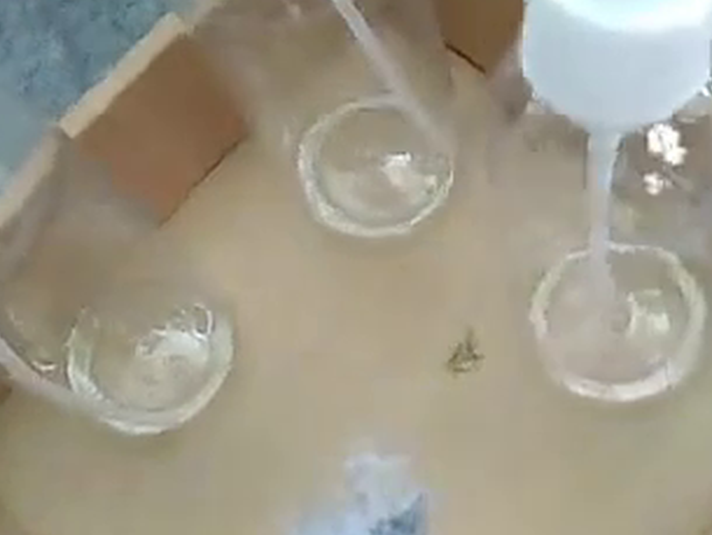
<question>What distance is the spot at pixel (x=19, y=29) from the camera at? A rough figure will do. Tell me briefly.</question>
<answer>The spot at pixel (x=19, y=29) sits about 286 mm away.</answer>
<question>Along the viewing direction, how far away is the spot at pixel (x=239, y=501)? A rough figure will do. Tell me briefly.</question>
<answer>224 mm from the camera.</answer>
<question>the depth at the spot at pixel (x=313, y=134)? A rough figure will do. Tell me briefly.</question>
<answer>209 mm, roughly.</answer>
